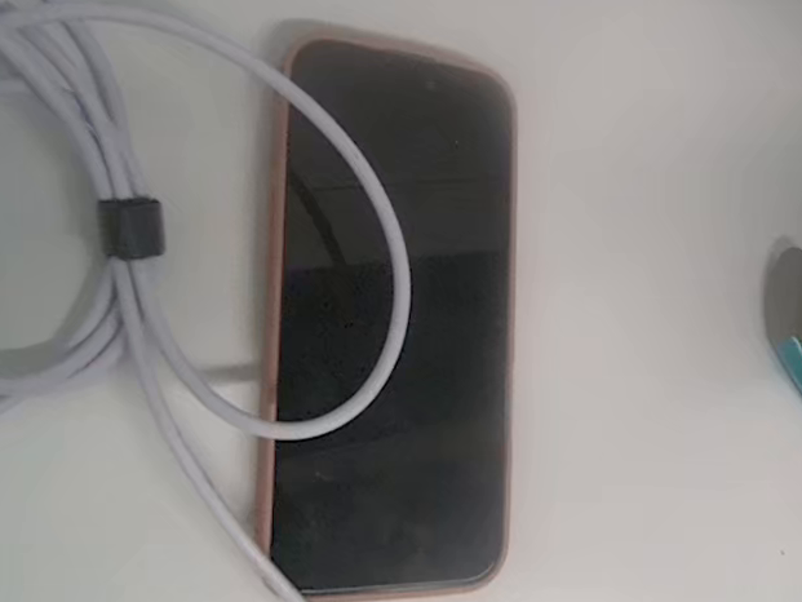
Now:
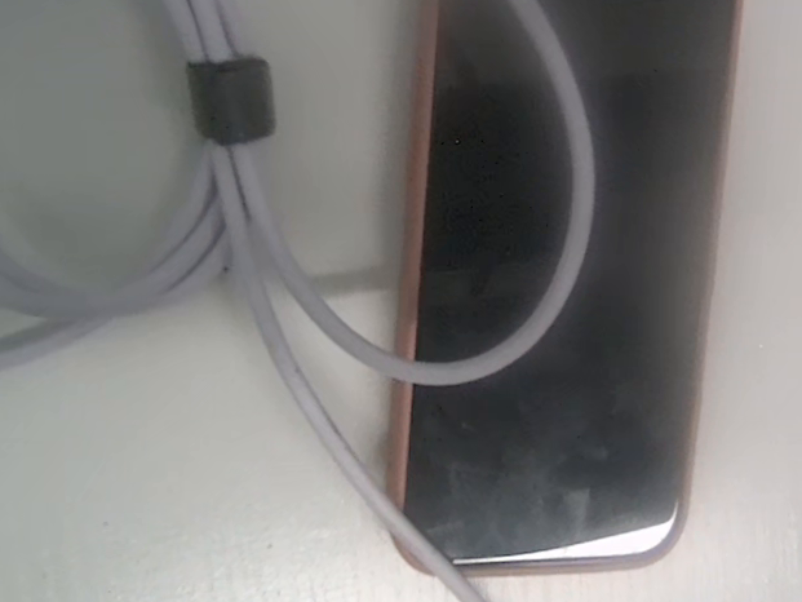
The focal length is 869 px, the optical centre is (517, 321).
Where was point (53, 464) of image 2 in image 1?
out of view
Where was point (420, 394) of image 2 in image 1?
[280, 454]
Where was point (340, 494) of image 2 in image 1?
[215, 539]
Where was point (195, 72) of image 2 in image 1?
[104, 207]
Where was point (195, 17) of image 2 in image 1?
[107, 167]
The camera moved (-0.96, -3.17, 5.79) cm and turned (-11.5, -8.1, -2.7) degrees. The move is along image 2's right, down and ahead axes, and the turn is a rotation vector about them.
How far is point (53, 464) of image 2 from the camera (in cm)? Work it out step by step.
Same point in image 1: out of view, so can't triangulate
Depth by eye ≈ 17.2 cm
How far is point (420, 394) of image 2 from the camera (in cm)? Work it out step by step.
Same point in image 1: (280, 454)
Lens distortion: small, but non-square pixels can throw off triangulation
Depth by eye ≈ 18.6 cm
